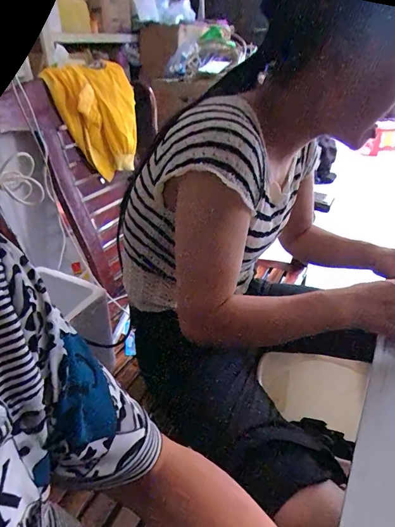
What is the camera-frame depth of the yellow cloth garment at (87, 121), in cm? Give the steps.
Edge pixels: (74, 63), (132, 170)
Physical span across the line of sight ≈ 33.2 cm
Span in the image = sqrt((132 - 74)^2 + (170 - 63)^2) = 122 px
Focal length ≈ 360 px
Depth = focal length * physical span / span in the image = 360 * 33.2 / 122 = 98.0 cm
